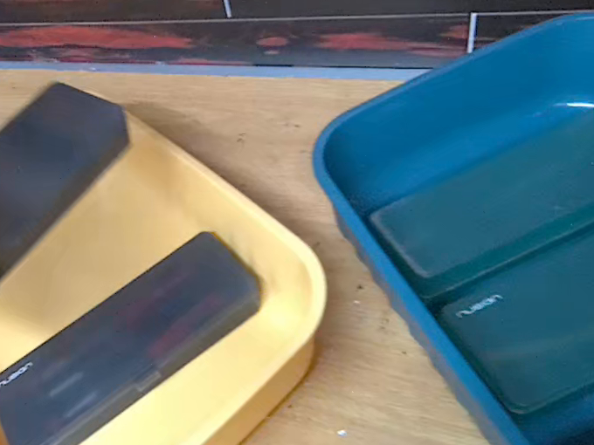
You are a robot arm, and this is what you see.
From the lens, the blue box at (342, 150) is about 45.1 centimetres away.
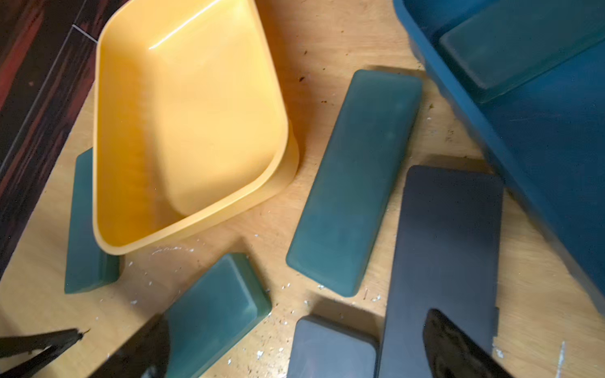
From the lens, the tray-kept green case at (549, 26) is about 21.5 centimetres away.
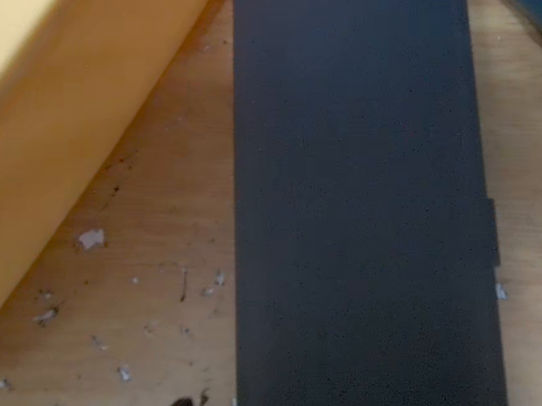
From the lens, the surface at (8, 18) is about 8.6 centimetres away.
